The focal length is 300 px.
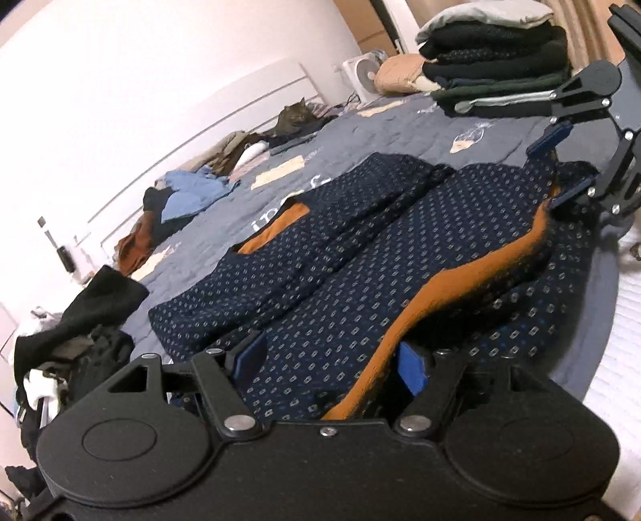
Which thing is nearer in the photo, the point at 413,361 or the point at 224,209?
the point at 413,361

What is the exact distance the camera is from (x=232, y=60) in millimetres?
1579

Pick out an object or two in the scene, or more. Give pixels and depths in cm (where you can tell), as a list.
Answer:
- white headboard (224, 120): 165.6 cm
- light blue shirt (192, 192): 112.0 cm
- grey quilted bed cover (401, 120)
- navy patterned garment (361, 257): 32.6 cm

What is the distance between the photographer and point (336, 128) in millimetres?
1133

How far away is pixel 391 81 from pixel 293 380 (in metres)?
1.815

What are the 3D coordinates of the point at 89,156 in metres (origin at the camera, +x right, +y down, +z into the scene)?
(-1.516, -0.682, 1.352)

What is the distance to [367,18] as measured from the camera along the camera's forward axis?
157.0cm

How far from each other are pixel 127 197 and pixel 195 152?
1.708 feet

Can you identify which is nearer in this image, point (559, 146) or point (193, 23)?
point (559, 146)

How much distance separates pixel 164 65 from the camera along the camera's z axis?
139.4 cm

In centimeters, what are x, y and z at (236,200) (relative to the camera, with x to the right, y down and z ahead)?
(-30.3, -20.8, 93.3)

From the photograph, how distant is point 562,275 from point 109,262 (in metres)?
2.128

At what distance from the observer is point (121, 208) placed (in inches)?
59.64

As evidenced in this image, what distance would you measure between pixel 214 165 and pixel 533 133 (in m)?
1.437

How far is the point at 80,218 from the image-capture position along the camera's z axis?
142.5 cm

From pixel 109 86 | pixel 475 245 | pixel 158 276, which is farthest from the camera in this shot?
pixel 109 86

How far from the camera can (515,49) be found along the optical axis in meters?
0.381

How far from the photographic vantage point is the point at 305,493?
42 millimetres
